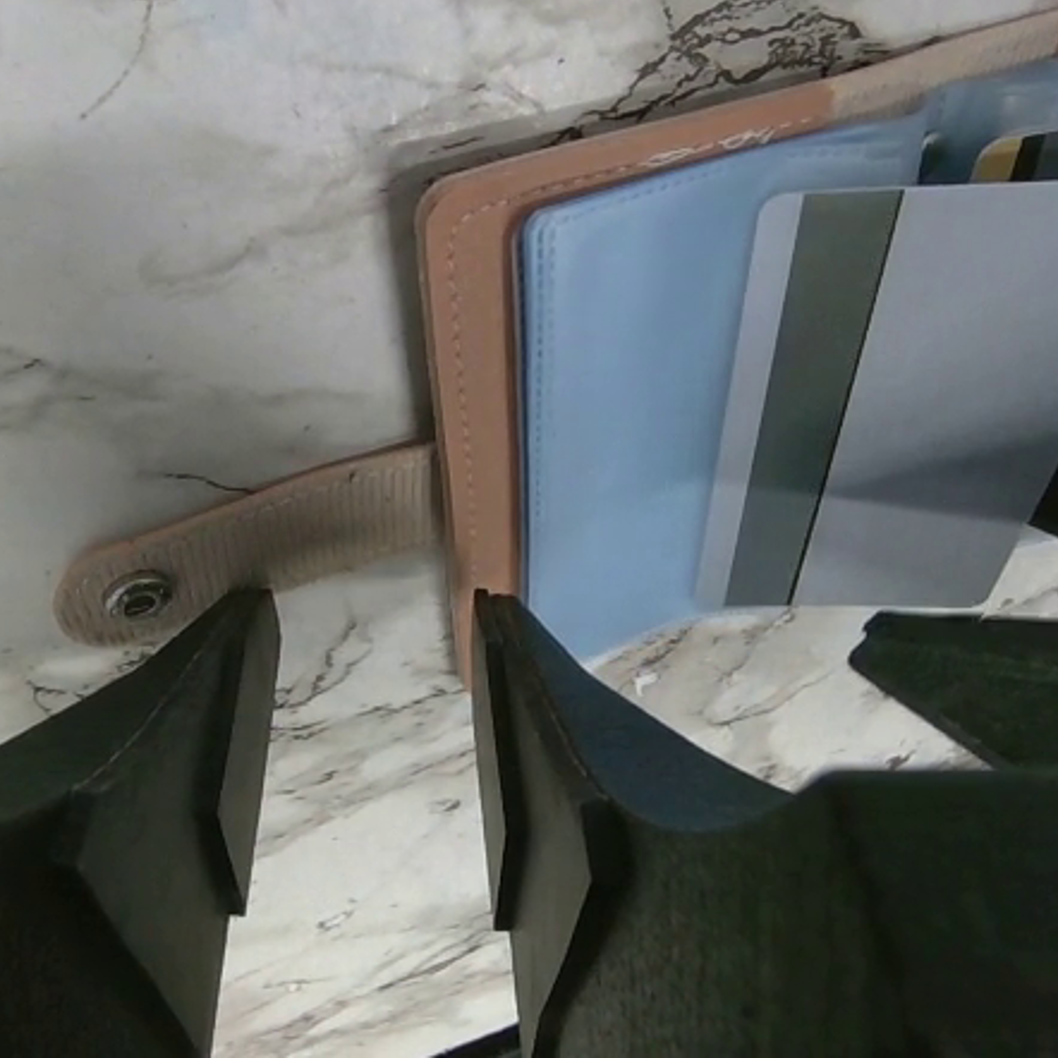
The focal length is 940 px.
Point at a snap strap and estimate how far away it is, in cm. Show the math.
Location: (264, 532)
Opposite edges: (55, 614), (437, 489)
Apparent size = √((437 - 55)² + (614 - 489)²) = 402 px
True size ≈ 6.1 cm
Depth = focal length × true size / apparent size = 940 × 6.1 / 402 = 14.3 cm
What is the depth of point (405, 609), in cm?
16.5
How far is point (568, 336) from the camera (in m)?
0.126
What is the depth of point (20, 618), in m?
0.137
